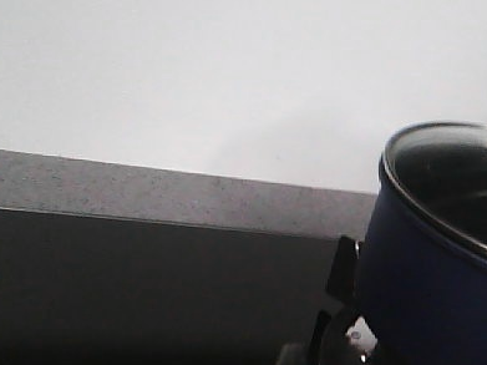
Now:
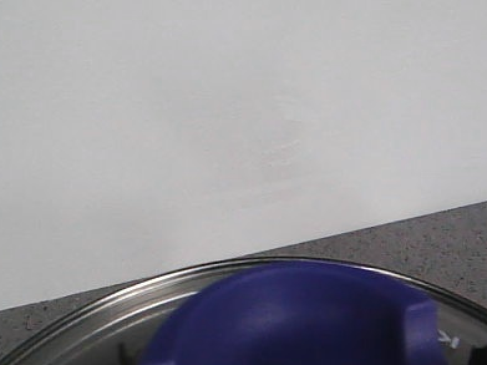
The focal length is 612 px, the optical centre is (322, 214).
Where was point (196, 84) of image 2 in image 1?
[443, 74]
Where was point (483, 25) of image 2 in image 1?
out of view
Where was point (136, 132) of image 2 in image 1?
[399, 95]
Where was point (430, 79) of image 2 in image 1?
out of view
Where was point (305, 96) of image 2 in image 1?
out of view
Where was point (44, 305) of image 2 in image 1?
[307, 189]
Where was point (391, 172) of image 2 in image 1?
out of view
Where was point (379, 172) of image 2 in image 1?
out of view
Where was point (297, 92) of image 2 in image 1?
out of view
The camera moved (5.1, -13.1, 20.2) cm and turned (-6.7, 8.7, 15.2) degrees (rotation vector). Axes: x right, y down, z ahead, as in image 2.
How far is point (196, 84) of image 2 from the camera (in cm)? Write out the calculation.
Same point in image 1: (443, 74)
Lens distortion: small
Corrected for the turn = (443, 74) rotated by (6.7, -8.7, -15.2) degrees = (301, -16)
Parallax in x = 301 − 196 = 105 px
Pixels from centre = 301 − 322 = -21 px
Depth = (focal length × move right − pixels from centre × move ahead) / parallax = (612 × 5.1 − (-21) × 20.2) / 105 = (3121.2 − (-424.2)) / 105 = 3545.4 / 105 = 33.8 cm
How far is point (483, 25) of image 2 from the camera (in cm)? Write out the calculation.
Same point in image 1: out of view, so can't triangulate
Estimated depth ≈ 40.3 cm
